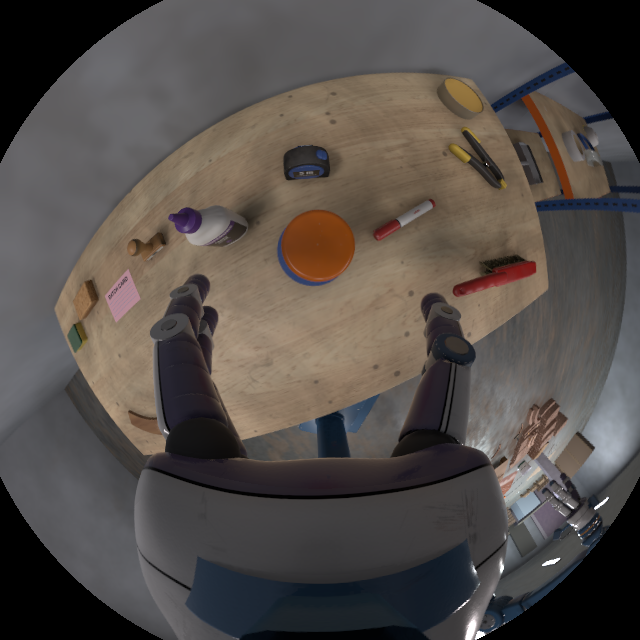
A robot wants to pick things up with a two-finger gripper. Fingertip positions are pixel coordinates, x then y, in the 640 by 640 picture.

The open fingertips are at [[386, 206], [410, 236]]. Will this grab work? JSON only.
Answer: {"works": true}

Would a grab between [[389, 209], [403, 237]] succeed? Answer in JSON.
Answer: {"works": true}

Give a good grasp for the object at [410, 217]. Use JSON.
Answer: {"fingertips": [[398, 209], [409, 228]]}

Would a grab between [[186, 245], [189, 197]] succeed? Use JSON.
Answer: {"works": true}

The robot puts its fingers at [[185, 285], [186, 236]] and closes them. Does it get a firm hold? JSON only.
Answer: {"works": false, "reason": "misses"}

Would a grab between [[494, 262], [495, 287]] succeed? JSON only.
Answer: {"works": true}

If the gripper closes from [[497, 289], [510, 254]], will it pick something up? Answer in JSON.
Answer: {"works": true}

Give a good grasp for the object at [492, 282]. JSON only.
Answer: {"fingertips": [[494, 261], [496, 288]]}

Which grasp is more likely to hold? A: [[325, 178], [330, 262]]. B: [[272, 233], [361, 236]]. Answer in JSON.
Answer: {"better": "B", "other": "finger_hits_object"}

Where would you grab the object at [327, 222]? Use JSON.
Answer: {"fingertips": [[278, 229], [355, 266]]}

